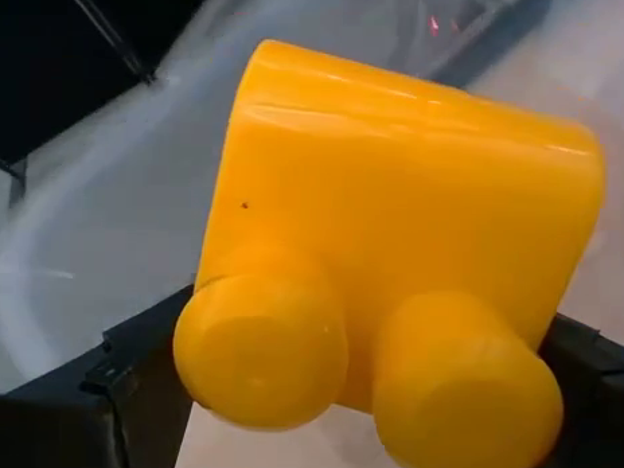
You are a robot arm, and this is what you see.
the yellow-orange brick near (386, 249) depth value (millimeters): 76
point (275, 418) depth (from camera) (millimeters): 68
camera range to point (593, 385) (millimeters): 69
